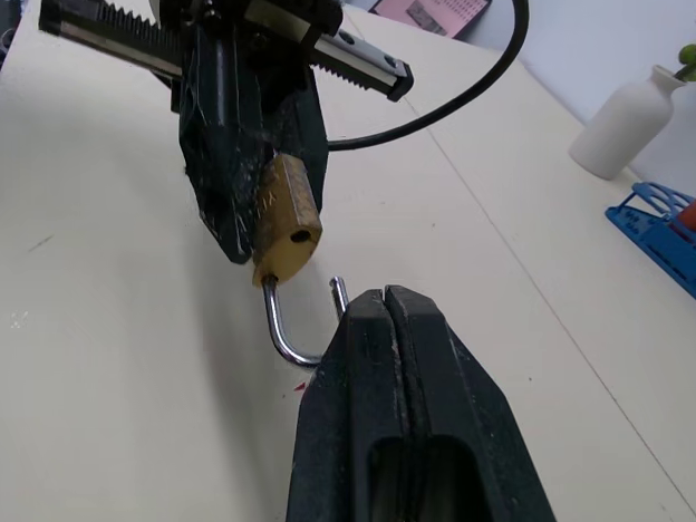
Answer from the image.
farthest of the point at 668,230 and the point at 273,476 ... The point at 668,230
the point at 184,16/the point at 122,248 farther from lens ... The point at 122,248
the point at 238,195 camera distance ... 9.9 centimetres
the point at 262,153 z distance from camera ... 10.6 centimetres
